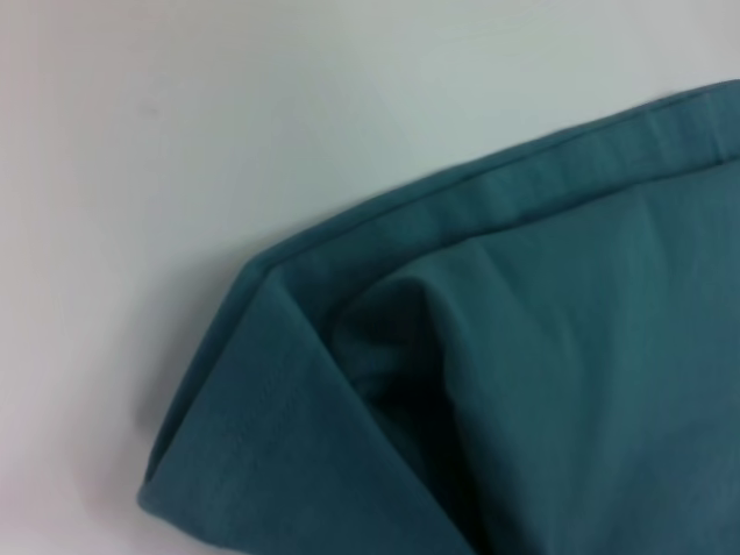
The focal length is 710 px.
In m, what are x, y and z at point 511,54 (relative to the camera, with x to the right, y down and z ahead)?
(0.062, -0.098, 0.312)

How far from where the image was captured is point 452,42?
29.3cm

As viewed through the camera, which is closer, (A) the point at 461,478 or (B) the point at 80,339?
(B) the point at 80,339

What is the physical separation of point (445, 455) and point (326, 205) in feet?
0.291

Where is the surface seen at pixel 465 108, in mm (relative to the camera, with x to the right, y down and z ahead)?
(38, -67, 284)

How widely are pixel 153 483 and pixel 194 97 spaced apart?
0.373 ft

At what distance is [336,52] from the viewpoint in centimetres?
25.6

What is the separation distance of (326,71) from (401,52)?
0.039 m

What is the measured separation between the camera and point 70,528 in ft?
0.535

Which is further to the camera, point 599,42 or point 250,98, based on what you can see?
point 599,42

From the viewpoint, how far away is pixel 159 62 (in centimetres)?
21.5

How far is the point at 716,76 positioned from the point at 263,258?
326 millimetres

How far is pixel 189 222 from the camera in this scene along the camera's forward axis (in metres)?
0.202

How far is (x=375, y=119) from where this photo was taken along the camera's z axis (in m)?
0.255

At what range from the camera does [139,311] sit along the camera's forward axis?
18.7cm

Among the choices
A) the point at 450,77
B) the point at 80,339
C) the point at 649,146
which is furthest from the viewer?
the point at 649,146

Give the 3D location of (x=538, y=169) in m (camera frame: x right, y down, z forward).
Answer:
(0.069, -0.044, 0.293)

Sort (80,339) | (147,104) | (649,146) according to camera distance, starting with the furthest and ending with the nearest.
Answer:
(649,146), (147,104), (80,339)

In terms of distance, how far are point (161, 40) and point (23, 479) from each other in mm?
132

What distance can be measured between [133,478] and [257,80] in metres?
0.129

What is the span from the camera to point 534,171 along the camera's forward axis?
292mm

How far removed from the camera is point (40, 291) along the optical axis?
175 millimetres
